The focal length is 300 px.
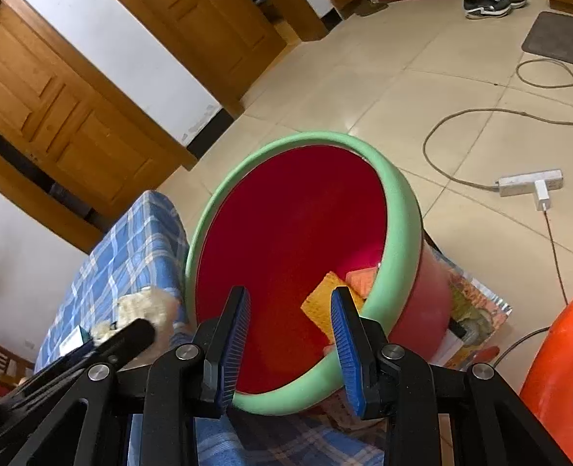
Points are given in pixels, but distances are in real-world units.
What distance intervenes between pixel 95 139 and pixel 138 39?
0.75 metres

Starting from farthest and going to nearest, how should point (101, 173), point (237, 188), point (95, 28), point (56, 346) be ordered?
point (101, 173)
point (95, 28)
point (56, 346)
point (237, 188)

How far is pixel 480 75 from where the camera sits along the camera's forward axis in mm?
841

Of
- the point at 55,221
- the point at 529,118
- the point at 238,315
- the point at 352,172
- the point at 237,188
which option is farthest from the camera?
the point at 55,221

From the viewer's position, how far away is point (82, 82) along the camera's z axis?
1393 mm

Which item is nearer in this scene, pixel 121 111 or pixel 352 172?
pixel 352 172

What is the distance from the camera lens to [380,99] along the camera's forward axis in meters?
1.11

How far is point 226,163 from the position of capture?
1596 millimetres

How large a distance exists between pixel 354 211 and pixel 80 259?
6.622 feet

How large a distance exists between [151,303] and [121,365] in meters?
0.05

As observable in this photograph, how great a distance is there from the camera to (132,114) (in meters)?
1.53

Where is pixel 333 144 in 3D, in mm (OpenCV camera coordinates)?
(40, -76, 252)

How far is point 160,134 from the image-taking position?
1.67m

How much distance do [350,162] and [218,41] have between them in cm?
208.8

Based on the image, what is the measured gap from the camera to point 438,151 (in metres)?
0.82

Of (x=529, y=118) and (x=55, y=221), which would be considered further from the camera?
(x=55, y=221)

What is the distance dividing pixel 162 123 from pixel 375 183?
1.71 meters

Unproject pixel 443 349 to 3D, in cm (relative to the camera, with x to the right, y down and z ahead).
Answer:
(19.7, 15.0, 32.6)

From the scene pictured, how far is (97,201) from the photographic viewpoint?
77.80 inches

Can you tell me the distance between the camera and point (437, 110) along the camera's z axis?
899 mm

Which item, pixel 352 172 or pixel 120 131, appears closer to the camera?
pixel 352 172

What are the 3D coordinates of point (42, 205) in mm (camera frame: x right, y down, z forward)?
(-1574, -152, 1467)

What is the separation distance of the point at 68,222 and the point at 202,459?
2061mm
